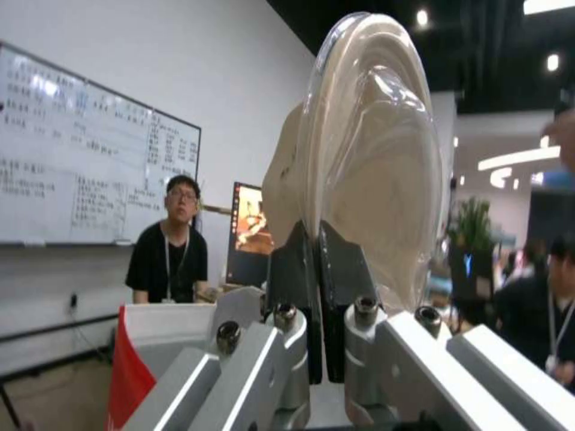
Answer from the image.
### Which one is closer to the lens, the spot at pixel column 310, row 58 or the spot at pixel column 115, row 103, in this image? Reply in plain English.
Between the spot at pixel column 115, row 103 and the spot at pixel column 310, row 58, the nearer to the camera turns out to be the spot at pixel column 115, row 103.

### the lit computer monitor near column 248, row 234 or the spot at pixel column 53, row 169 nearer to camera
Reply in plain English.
Of the two, the lit computer monitor near column 248, row 234 and the spot at pixel column 53, row 169, the one nearest the camera is the lit computer monitor near column 248, row 234.

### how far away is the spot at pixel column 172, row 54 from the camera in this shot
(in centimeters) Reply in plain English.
From where the picture was taken, the spot at pixel column 172, row 54 is about 252 cm away.

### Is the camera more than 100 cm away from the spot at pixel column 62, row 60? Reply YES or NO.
YES

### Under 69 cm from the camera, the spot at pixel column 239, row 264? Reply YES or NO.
NO

